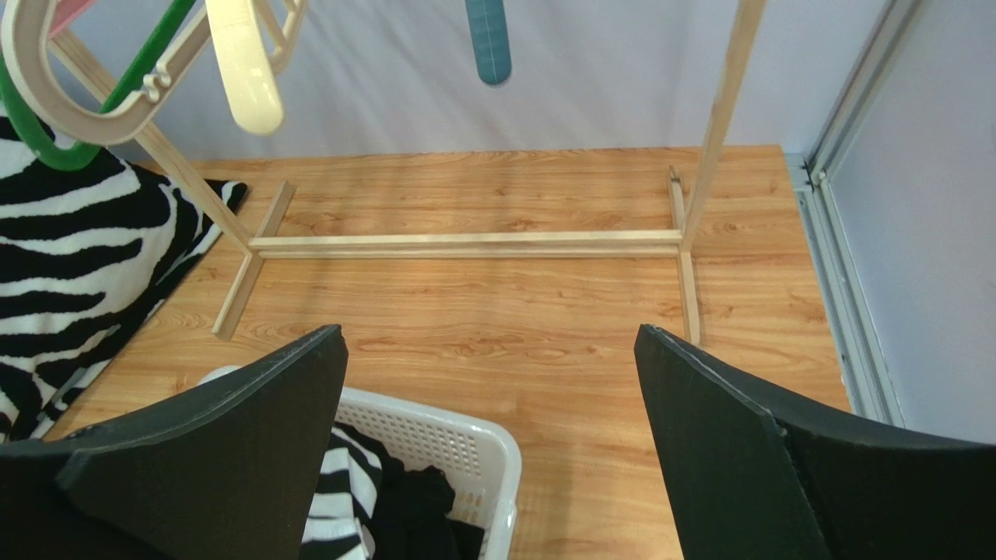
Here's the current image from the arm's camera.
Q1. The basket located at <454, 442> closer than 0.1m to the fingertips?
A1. no

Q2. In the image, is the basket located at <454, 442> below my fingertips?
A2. yes

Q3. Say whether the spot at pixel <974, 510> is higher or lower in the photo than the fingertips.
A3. lower

